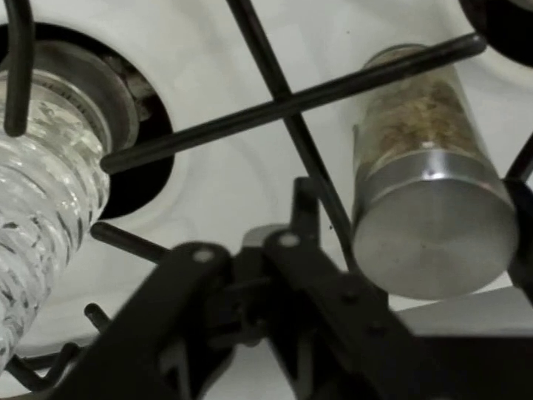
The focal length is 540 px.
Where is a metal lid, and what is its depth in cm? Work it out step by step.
Pixel: (435, 211)
Edges: (355, 224), (517, 224)
Size in pixels = 517 - 355 = 162 px
Actual size ≈ 4.1 cm
Depth = focal length * actual size / size in pixels = 540 * 4.1 / 162 = 13.7 cm
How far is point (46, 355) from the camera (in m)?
0.302
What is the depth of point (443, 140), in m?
0.148
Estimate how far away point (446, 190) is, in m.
0.136
